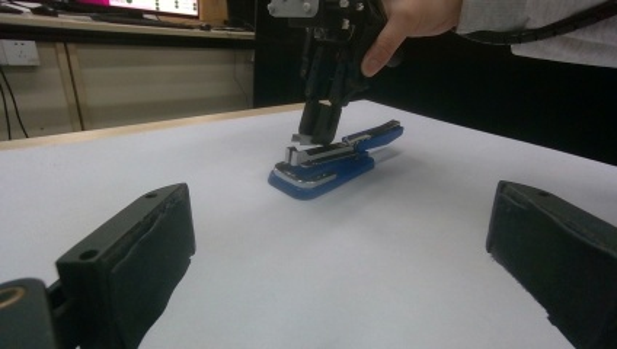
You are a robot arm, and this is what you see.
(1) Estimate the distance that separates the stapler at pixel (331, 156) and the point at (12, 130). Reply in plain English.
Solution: Around 145.8 centimeters.
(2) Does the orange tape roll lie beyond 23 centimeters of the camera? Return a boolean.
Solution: I can't spot any orange tape roll.
